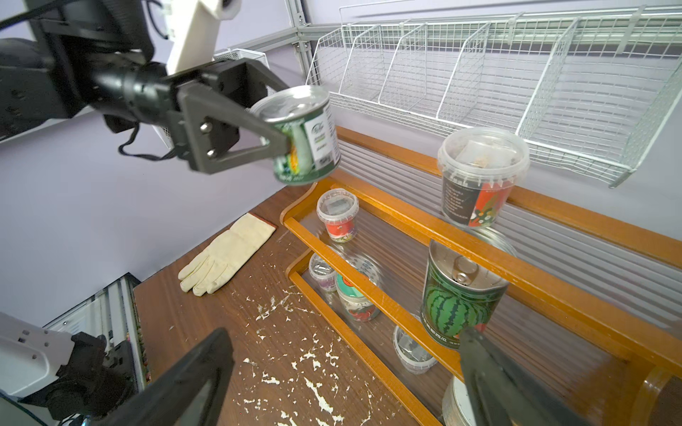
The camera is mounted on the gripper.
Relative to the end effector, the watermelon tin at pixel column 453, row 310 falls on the right.
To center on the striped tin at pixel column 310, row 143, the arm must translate left.
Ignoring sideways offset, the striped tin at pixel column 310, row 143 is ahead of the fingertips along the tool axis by 13.9 cm.
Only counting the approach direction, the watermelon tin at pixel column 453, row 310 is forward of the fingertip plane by 10.3 cm.
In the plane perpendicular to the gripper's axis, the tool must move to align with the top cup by 10.6 cm to the right and 2.4 cm up.
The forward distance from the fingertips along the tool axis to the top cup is 11.6 cm.
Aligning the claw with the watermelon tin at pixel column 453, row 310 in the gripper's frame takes 10.6 cm to the right and 9.8 cm down.
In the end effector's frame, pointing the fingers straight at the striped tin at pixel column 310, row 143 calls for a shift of 2.9 cm to the left and 4.3 cm up.
